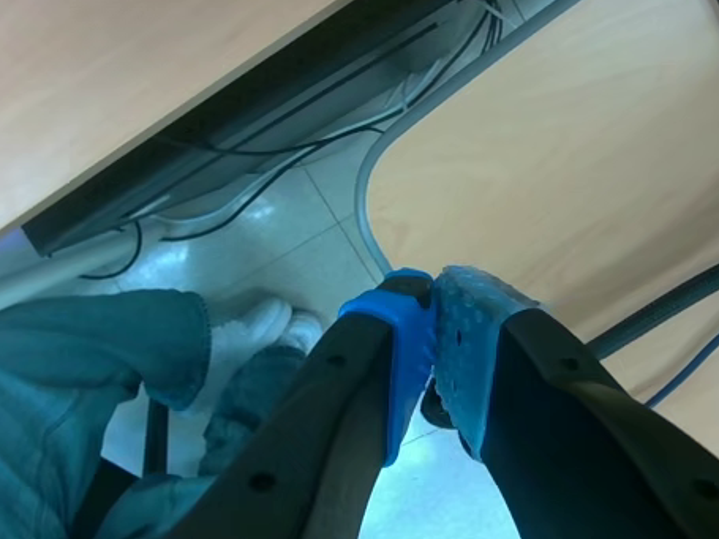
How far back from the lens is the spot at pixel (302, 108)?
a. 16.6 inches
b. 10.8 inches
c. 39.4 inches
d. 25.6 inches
d.
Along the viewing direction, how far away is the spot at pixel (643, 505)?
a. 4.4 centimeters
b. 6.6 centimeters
b.
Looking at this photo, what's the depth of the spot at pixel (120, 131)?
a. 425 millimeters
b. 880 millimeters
a.
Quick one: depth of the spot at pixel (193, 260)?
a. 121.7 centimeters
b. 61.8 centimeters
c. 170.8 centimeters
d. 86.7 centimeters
a.
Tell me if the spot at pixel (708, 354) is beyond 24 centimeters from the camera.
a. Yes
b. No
a.
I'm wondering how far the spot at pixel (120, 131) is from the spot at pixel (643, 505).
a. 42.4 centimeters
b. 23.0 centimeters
a.
